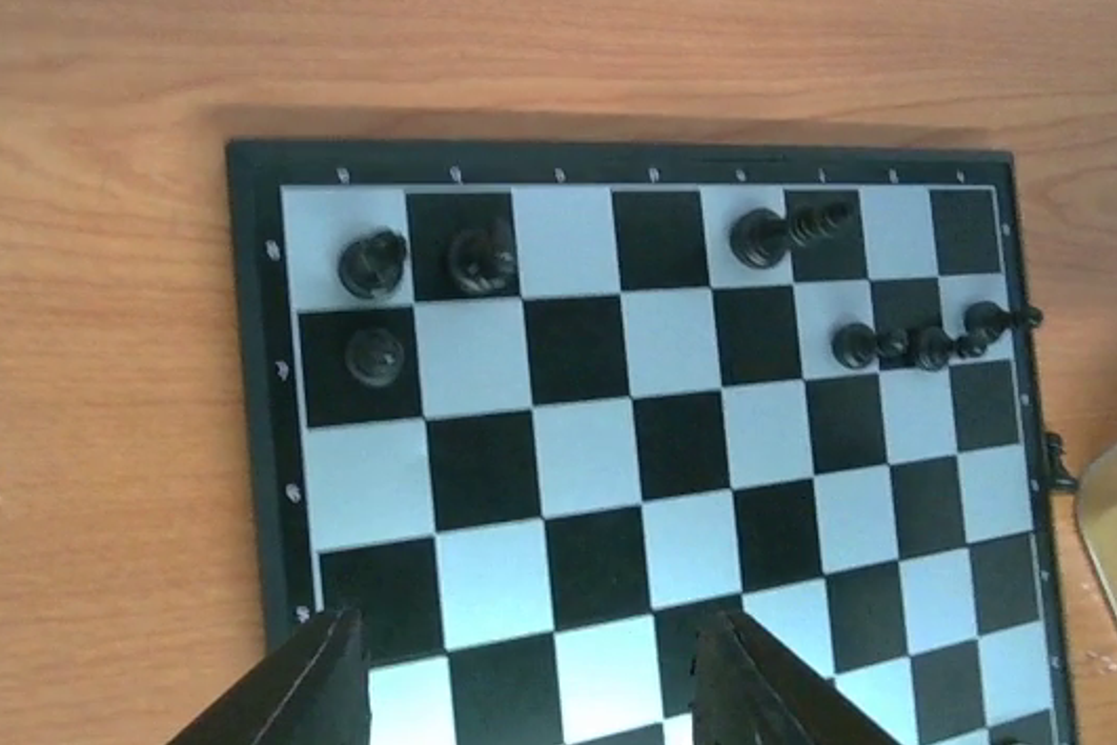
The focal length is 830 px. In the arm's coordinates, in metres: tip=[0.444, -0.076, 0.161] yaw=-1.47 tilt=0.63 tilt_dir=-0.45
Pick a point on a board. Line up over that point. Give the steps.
Board: at (619, 447)
Going straight down, the gripper lands at: (357, 541)
Gap right in the image ~ 0.077 m
Gap up in the image ~ 0.023 m
Image right, in the arm's axes = (cos(yaw), sin(yaw)) = (cos(-1.47), sin(-1.47)) = (0.101, -0.995)
Image up, in the arm's axes = (-sin(yaw), cos(yaw)) = (0.995, 0.101)
Move = gap right * image right + gap up * image up = 0.077 * (0.101, -0.995) + 0.023 * (0.995, 0.101) = (0.031, -0.074) m
Goal = tip + move = (0.444, -0.076) + (0.031, -0.074) = (0.475, -0.150) m
Distance to move = sqrt(0.031**2 + (-0.074)**2) = 0.080 m
Already lined up (within 0.02 m)? 0.080 >= 0.02, so no
